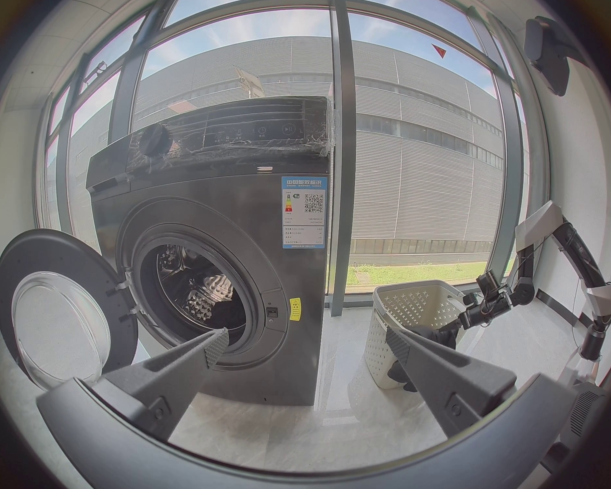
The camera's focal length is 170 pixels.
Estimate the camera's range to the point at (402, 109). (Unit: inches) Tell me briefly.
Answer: From the viewpoint of this photo, the point at (402, 109) is 27.4 inches away.
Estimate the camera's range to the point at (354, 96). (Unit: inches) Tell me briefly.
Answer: From the viewpoint of this photo, the point at (354, 96) is 23.7 inches away.
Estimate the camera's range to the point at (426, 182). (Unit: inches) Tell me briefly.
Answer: From the viewpoint of this photo, the point at (426, 182) is 33.1 inches away.
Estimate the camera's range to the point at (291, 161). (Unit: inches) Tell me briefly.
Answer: From the viewpoint of this photo, the point at (291, 161) is 8.9 inches away.
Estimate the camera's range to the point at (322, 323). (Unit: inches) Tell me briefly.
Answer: From the viewpoint of this photo, the point at (322, 323) is 12.6 inches away.
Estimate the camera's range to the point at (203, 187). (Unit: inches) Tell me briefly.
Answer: From the viewpoint of this photo, the point at (203, 187) is 9.2 inches away.
